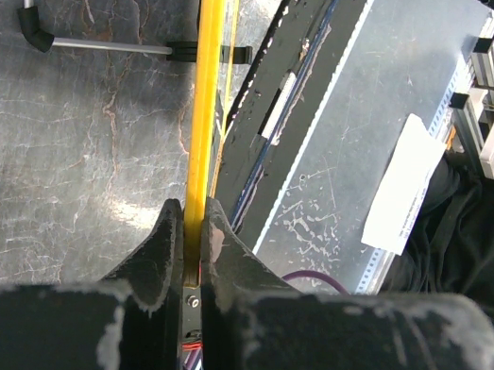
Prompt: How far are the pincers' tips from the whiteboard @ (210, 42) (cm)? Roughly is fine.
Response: 7 cm, roughly.

